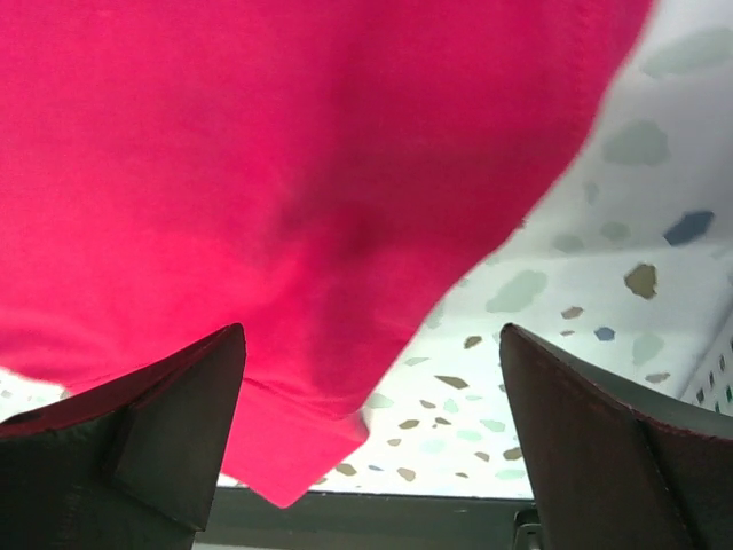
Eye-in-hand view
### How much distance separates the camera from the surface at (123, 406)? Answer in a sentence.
Along the camera's viewing axis, the surface at (123, 406) is 81 mm out.

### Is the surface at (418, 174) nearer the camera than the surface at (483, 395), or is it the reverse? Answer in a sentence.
The nearer to the camera, of the surface at (418, 174) and the surface at (483, 395), is the surface at (418, 174).

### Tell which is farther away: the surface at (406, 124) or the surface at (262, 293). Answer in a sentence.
Ranking the surface at (406, 124) and the surface at (262, 293) by depth, the farther comes out as the surface at (262, 293).

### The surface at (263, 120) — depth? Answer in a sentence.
In camera coordinates, the surface at (263, 120) has a depth of 141 mm.

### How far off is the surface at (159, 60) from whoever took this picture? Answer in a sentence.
The distance between the lens and the surface at (159, 60) is 132 mm.

